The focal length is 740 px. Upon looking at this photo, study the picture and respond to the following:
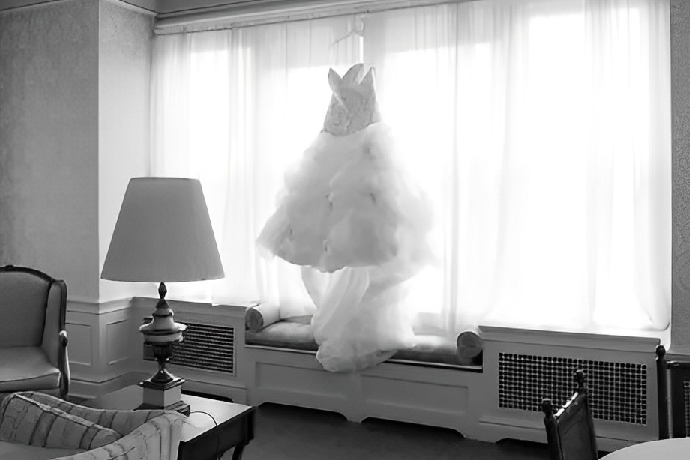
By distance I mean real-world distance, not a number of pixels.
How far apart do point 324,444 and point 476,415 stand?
0.83 m

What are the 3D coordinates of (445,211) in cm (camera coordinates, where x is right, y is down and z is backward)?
(59, -11, -439)

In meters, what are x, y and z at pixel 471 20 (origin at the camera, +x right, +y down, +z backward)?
(0.74, -1.23, -4.32)

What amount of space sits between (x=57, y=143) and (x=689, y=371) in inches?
158

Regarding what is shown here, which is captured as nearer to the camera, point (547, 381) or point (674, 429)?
point (674, 429)

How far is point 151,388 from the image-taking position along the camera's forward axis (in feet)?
8.88

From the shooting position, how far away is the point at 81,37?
4.71 m

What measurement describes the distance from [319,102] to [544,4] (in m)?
1.46

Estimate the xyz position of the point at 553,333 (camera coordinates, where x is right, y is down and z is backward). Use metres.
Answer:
(1.08, 0.53, -3.90)

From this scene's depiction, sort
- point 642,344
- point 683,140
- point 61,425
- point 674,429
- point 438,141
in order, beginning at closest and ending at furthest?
1. point 61,425
2. point 674,429
3. point 683,140
4. point 642,344
5. point 438,141

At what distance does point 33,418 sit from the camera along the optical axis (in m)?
1.91

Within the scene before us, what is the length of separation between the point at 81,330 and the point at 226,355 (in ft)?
3.23

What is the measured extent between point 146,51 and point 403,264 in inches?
97.0

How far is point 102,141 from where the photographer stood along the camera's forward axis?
186 inches

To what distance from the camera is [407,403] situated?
421 centimetres

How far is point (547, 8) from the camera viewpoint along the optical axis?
415 cm

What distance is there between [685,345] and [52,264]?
382cm

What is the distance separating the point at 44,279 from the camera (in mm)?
4233

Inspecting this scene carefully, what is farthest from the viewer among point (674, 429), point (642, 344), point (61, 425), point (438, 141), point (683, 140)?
point (438, 141)

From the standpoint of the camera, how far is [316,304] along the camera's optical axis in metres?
4.44

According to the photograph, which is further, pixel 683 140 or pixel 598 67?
pixel 598 67

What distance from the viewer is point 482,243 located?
4.30 metres

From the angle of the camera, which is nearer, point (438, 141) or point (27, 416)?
point (27, 416)
